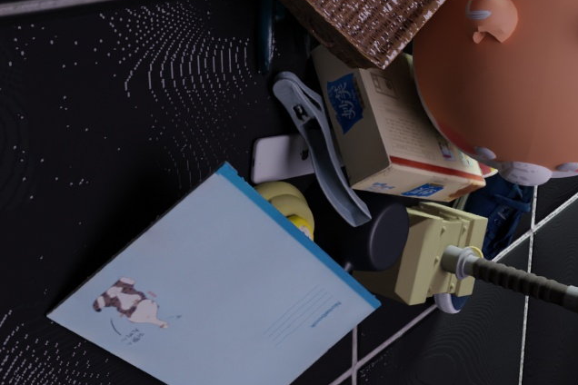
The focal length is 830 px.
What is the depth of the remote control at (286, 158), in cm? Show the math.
Edges: (251, 158), (312, 158)
Real span across the line of sight ≈ 6.2 cm
Apparent span = 312 - 251 = 61 px
Distance = focal length * real span / apparent span = 830 * 6.2 / 61 = 84.4 cm
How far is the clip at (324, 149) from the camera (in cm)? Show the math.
Edges: (284, 71), (362, 225)
Real span across the line of sight ≈ 17.8 cm
Apparent span = sqrt((362 - 284)^2 + (225 - 71)^2) = 173 px
Distance = focal length * real span / apparent span = 830 * 17.8 / 173 = 85.4 cm
